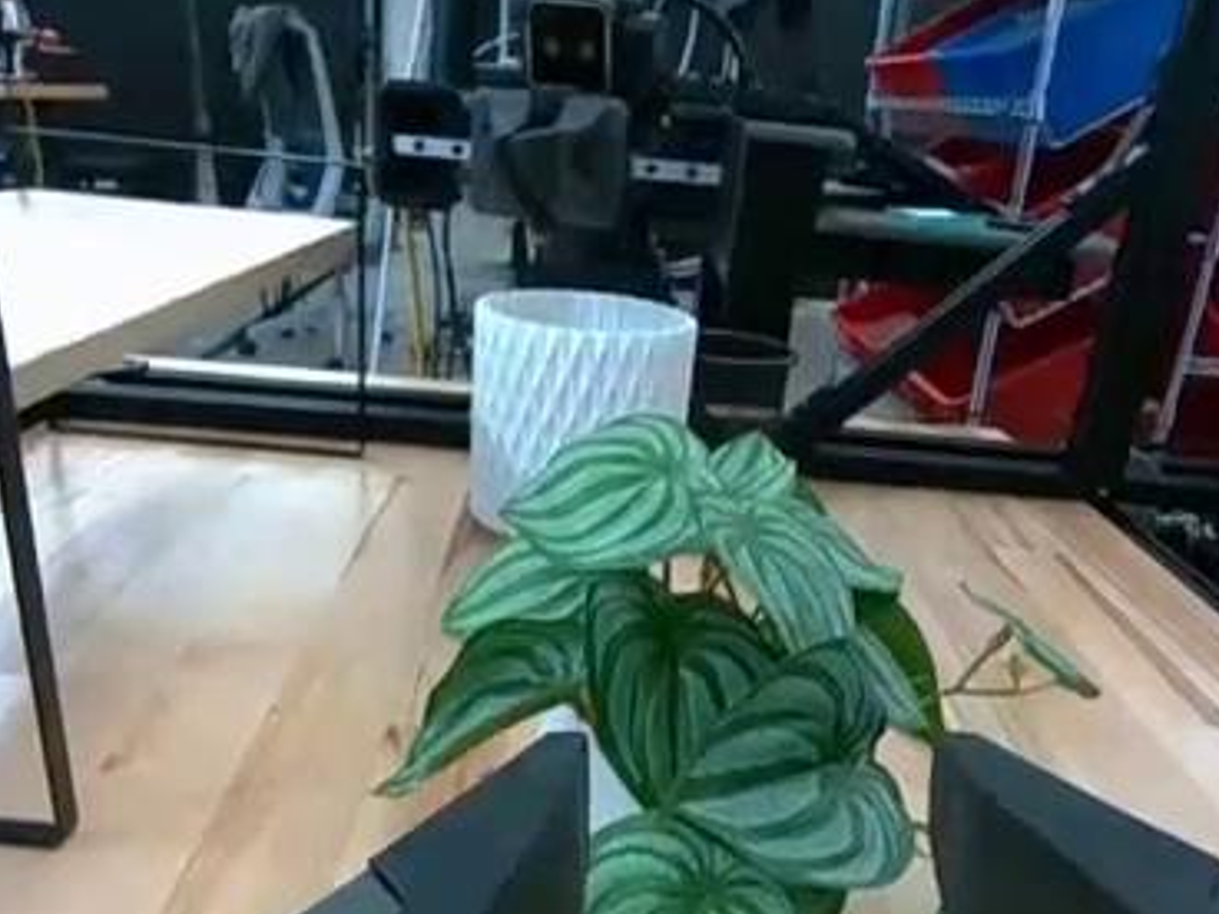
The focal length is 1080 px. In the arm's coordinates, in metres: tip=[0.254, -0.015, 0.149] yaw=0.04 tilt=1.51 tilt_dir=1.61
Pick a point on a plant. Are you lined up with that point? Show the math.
Plant: at (743, 766)
Where the gripper would land, going straight down: below the image
Gap right in the image ≈ 0.017 m
Gap up in the image ≈ 0.121 m
Image right, in the arm's axes = (cos(yaw), sin(yaw)) = (cos(0.04), sin(0.04)) = (0.999, 0.040)
Image up, in the arm's axes = (-sin(yaw), cos(yaw)) = (-0.040, 0.999)
Move = gap right × image right + gap up × image up = 0.017 × (0.999, 0.040) + 0.121 × (-0.040, 0.999) = (0.012, 0.122) m
New position = tip + move = (0.254, -0.015) + (0.012, 0.122) = (0.266, 0.107) m
Distance to move = √(0.012² + 0.122²) = 0.123 m
Lined up (within 0.02 m)? 0.123 ≥ 0.02, so no
